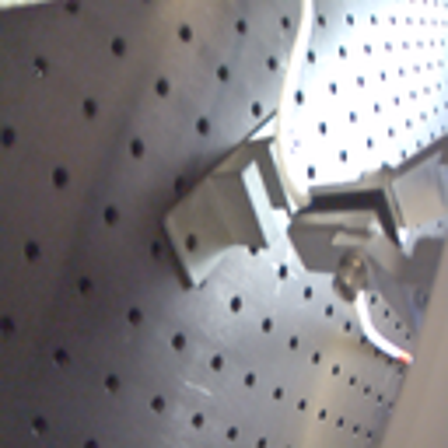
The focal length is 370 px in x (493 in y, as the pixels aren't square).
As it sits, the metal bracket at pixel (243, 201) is 2.8 cm tall.
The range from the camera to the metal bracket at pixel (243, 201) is 15.9 cm.
